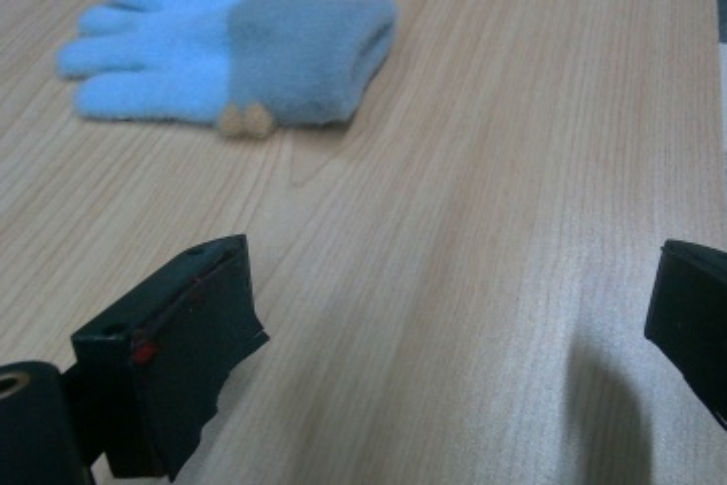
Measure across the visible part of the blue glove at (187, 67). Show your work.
True span ≈ 12.2 cm
Endpoints: (59, 67), (376, 67)
Apparent span = 376 - 59 = 317 px
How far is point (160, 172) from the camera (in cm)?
14.3
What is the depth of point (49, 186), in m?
0.14
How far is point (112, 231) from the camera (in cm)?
13.2
